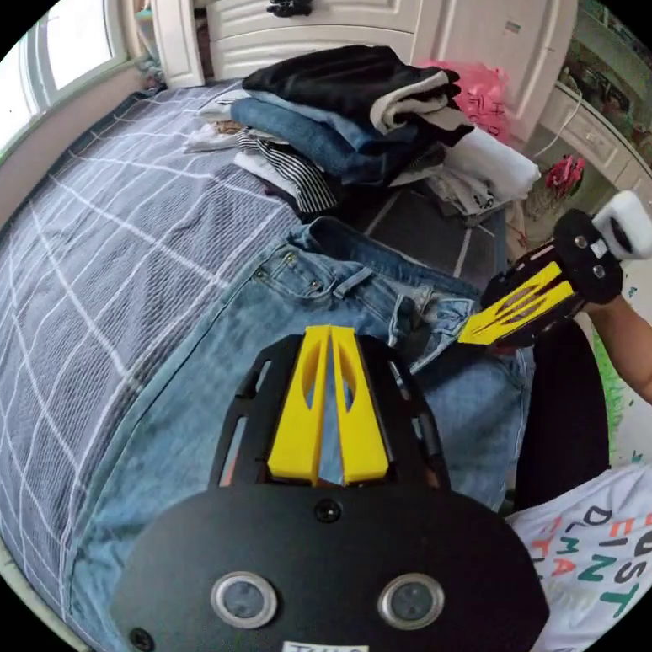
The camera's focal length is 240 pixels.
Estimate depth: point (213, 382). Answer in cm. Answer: Looks like 27.5 centimeters.
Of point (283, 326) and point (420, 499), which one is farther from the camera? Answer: Point (283, 326), it's more distant.
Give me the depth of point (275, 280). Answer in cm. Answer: I'd say 31.8 centimeters.
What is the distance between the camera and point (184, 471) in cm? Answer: It's 22.4 centimeters away.
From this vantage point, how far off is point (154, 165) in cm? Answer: 47.4 centimeters or so.
